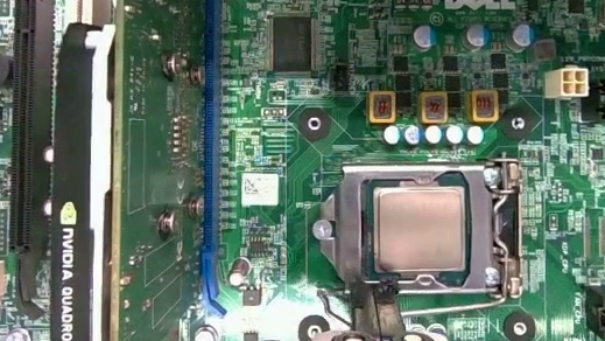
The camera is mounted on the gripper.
> Say the depth of the cpu. Measure in inches.
Roughly 6.4 inches
> how wide is the cpu, more than 0.7 inches?
Yes
> What's the camera depth reading for the graphics card? Measure in inches.
Roughly 3.8 inches
